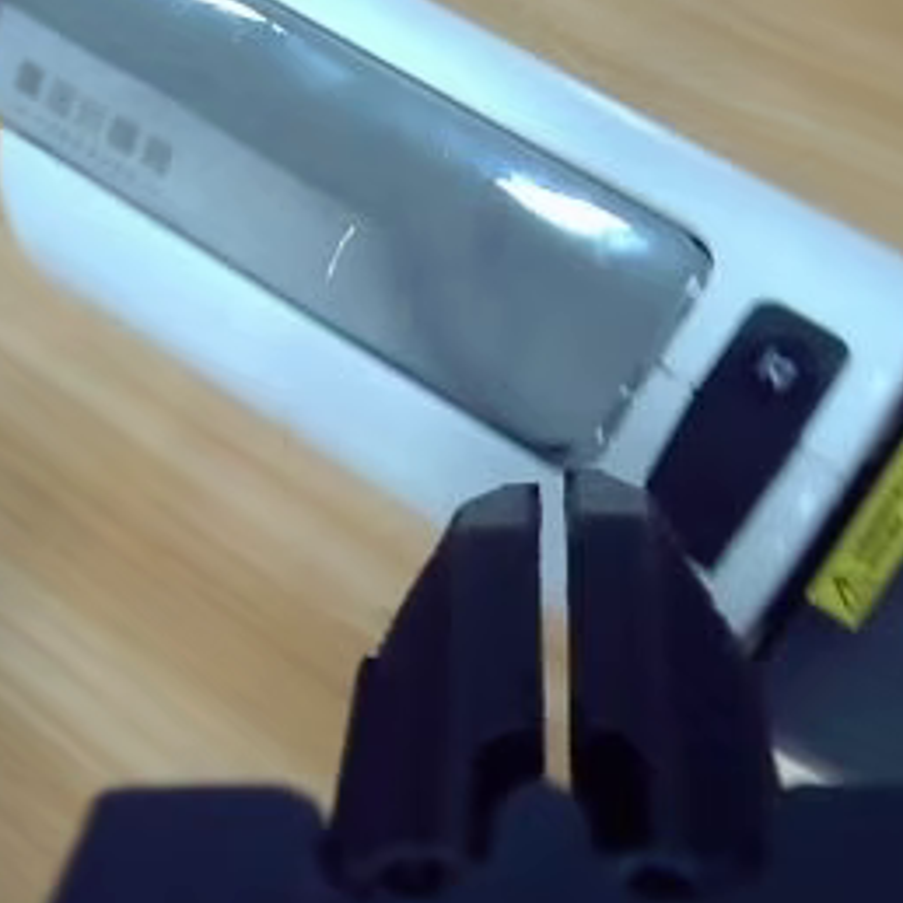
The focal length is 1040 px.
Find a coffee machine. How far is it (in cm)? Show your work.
Location: (369, 250)
Edges: (417, 509), (665, 127)
Size in pixels = sqrt((665 - 417)**2 + (509 - 127)**2) = 455 px
Physical size ~ 9.1 cm
Distance from the camera = focal length * physical size / size in pixels = 1040 * 9.1 / 455 = 20.8 cm
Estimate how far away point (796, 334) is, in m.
0.186
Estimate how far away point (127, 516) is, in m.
0.450
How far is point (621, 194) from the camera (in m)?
0.197
